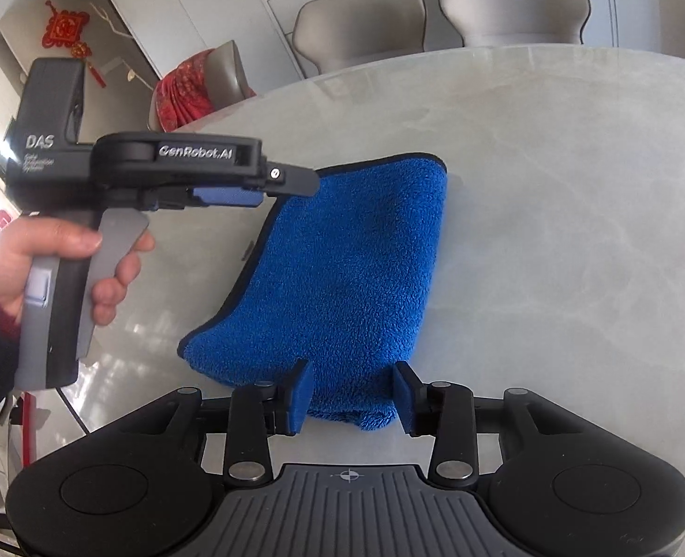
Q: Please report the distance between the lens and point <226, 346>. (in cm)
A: 20.4 centimeters
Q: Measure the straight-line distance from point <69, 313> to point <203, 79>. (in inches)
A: 45.0 inches
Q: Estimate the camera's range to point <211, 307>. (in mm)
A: 278 millimeters
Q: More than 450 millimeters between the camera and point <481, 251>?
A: no
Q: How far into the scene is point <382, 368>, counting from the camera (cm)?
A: 16.2 centimeters
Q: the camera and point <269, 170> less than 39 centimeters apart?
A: yes
